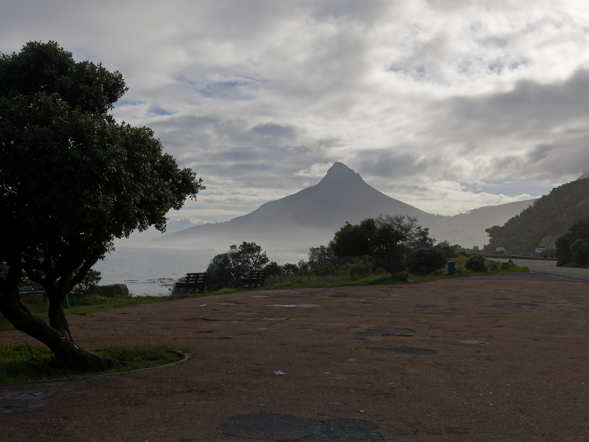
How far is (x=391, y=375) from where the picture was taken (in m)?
7.07

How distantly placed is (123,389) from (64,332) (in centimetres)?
258

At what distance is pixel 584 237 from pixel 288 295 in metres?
54.1

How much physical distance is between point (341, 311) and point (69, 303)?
1004 centimetres

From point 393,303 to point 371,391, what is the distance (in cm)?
1216

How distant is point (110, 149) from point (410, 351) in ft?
20.5

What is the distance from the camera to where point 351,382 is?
22.0 ft

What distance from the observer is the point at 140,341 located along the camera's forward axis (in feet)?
32.7

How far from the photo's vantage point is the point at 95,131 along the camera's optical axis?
605cm

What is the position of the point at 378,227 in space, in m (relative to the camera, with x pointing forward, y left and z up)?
(34.56, -6.04, -0.47)

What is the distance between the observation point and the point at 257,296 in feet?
71.5

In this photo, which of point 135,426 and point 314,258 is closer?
point 135,426

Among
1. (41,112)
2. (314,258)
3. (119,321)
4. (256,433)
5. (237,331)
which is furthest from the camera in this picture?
(314,258)

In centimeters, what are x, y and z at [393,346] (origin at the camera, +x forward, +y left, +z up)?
(934, -193, -245)

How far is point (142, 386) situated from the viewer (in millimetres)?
6466

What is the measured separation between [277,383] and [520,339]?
6.00 m

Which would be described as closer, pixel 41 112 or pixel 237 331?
pixel 41 112

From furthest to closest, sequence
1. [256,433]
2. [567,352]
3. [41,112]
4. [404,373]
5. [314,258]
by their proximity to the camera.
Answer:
[314,258], [567,352], [404,373], [41,112], [256,433]

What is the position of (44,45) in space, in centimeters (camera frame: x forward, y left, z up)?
(738, 394, 276)

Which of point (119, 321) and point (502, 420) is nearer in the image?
point (502, 420)

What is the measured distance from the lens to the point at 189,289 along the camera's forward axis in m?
24.5

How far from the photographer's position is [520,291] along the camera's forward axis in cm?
2213

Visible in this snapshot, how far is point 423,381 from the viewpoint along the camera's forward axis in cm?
672
